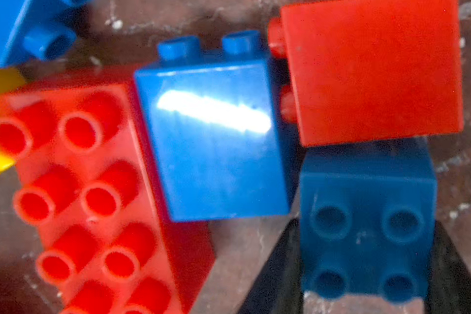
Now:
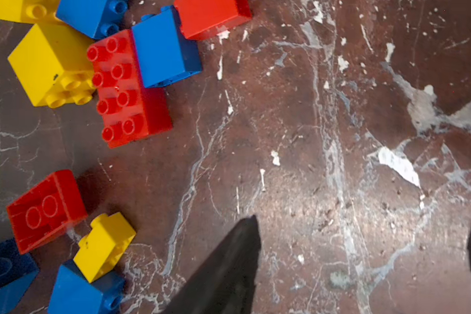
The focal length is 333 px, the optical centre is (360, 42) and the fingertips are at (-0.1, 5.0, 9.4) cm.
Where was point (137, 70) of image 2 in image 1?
[154, 183]
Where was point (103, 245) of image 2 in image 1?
out of view
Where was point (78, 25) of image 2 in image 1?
out of view
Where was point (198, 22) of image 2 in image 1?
[348, 119]
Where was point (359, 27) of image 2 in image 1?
out of view
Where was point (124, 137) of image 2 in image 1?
out of view
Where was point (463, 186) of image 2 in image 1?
out of view
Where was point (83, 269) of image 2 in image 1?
out of view
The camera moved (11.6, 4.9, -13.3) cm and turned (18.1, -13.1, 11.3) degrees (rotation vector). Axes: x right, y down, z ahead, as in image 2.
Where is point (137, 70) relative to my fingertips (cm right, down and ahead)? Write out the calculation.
Match in image 1: (154, 183)
Lens distortion: small
With the camera's turn undone = (154, 183) rotated by (-18.1, 13.1, -11.3) degrees = (259, 343)
Parallax in y = 343 - 70 = 273 px
Pixels from centre = 343 - 42 = 301 px
Depth = (focal length * move down - pixels from centre * move ahead) / parallax = (333 * 4.9 - 301 * (-13.3)) / 273 = (1631.7 - (-4003.3)) / 273 = 5635 / 273 = 20.6 cm
Right of the camera = (x - centre x) * depth / focal length = (137 - 360) * 20.6 / 333 = -13.8 cm
Down from the camera = (y - centre y) * depth / focal length = (70 - 42) * 20.6 / 333 = 1.7 cm
From the fingertips = (right, down, depth) - fingertips = (-13.8, 1.7, 20.6) - (-0.1, 5.0, 9.4) = (-13.7, -3.3, 11.2) cm
Between the fingers? no
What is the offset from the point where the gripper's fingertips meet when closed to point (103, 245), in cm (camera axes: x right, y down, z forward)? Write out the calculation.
Match in image 1: out of view, so can't triangulate
Depth by eye: about 20.9 cm
Right of the camera: about -16.2 cm
Down from the camera: about 11.9 cm
From the fingertips = (right, down, depth) - fingertips = (-16.2, 11.9, 20.9) - (-0.1, 5.0, 9.4) = (-16.1, 6.9, 11.5) cm
Between the fingers? no
